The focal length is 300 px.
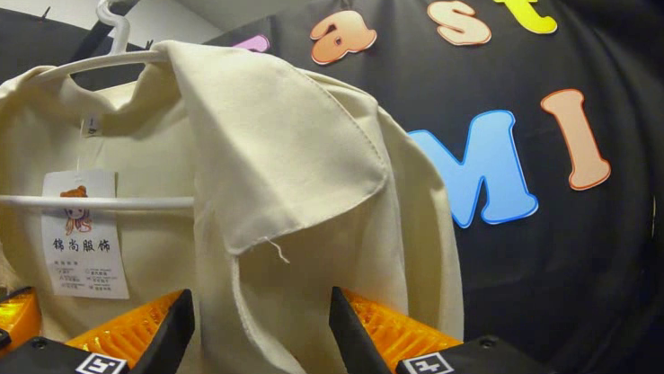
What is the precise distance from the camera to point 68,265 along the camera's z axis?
0.10 metres

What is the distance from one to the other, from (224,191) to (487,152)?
0.69 meters

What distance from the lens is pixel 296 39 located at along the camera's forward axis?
88.3 cm

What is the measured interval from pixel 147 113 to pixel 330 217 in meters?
0.12

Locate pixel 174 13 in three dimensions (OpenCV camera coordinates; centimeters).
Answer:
(-125.9, -172.4, 176.6)

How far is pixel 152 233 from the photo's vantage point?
4.82 inches

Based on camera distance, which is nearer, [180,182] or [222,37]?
[180,182]

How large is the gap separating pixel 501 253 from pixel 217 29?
3001 millimetres

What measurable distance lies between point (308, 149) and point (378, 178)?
1.51 inches

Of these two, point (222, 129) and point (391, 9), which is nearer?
point (222, 129)

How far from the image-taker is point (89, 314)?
10.1 centimetres

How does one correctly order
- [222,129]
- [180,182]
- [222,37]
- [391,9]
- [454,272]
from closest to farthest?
[222,129], [180,182], [454,272], [391,9], [222,37]

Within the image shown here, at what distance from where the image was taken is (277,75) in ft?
0.43

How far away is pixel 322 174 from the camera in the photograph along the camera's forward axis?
12.1 centimetres

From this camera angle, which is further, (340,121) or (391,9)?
(391,9)

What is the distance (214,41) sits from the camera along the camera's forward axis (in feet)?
3.37

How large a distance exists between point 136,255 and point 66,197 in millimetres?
57

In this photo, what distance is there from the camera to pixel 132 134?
0.438 feet

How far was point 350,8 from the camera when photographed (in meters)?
0.84

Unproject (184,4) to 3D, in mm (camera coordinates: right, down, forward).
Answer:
(-1231, -1902, 1856)

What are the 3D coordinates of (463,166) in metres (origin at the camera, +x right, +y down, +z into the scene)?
(0.323, -0.050, 0.648)

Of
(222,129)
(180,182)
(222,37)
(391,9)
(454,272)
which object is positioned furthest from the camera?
(222,37)

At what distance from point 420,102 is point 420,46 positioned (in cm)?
21.3
